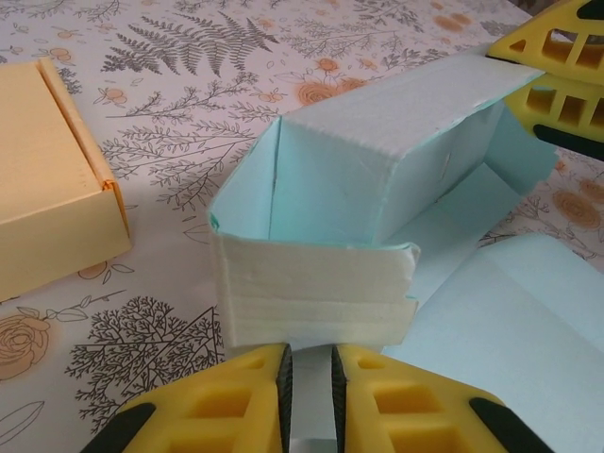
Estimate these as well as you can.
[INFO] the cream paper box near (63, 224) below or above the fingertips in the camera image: above
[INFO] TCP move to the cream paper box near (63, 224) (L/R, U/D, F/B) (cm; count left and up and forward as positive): (+9.8, +0.9, +6.2)
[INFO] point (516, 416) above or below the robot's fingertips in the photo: below
